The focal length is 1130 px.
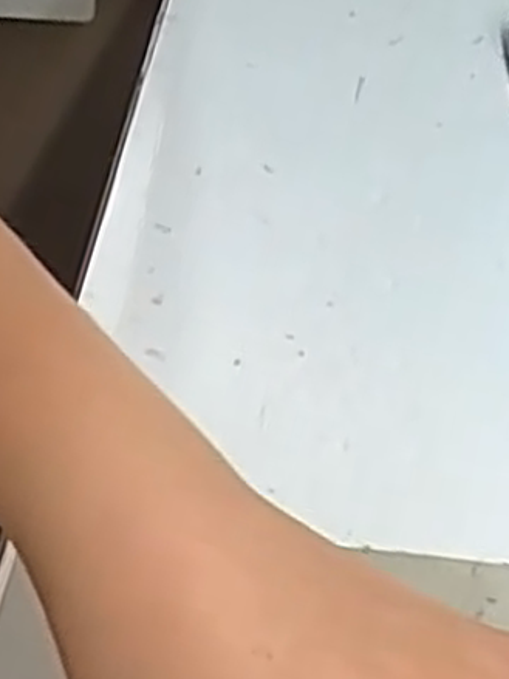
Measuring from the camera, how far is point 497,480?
1.100 feet

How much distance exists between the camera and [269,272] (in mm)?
390

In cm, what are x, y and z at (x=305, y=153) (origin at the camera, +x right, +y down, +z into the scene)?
(1.9, -7.0, 42.5)

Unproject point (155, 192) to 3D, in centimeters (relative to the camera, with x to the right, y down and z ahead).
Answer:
(-3.6, -5.4, 41.1)

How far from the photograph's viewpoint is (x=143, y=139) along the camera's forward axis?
427mm

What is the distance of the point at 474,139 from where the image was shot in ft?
1.408

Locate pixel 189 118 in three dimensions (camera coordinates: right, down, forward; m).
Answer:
(-0.025, -0.086, 0.436)

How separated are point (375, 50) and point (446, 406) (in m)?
0.180

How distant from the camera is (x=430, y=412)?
1.152 feet

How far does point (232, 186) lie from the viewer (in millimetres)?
416

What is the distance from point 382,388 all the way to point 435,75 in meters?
0.155

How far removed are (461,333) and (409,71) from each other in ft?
0.448

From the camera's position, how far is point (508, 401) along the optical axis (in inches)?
13.96

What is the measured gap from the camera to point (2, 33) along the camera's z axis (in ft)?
1.973

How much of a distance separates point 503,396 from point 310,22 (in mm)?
202

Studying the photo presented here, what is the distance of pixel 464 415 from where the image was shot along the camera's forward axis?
35.1cm
